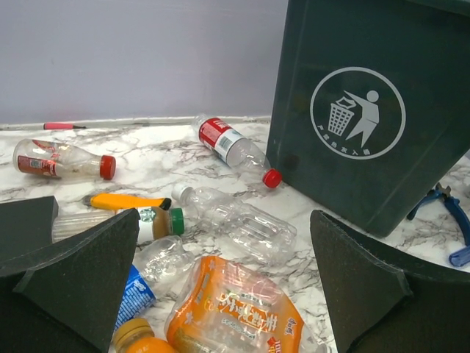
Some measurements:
(1) Sweeping a vertical line from the image's left edge toward its right, would it reach the red cap @ (273, 178) before the orange bottle @ (134, 337)?
A) no
B) yes
Solution: A) no
(2) Which side of the gripper, left or right, faces toward the red cap @ (273, 178) in the camera image?
A) right
B) left
Solution: A) right
(3) A vertical line sweeps across the photo from right to left. Which does it reach last, the orange bottle @ (134, 337) or the red-labelled bottle @ (48, 158)?
A) the orange bottle
B) the red-labelled bottle
Solution: B) the red-labelled bottle
(4) Which way should I slide the picture under the crop box to centre the red-labelled bottle @ (48, 158), left or right?
A) right
B) left
Solution: A) right
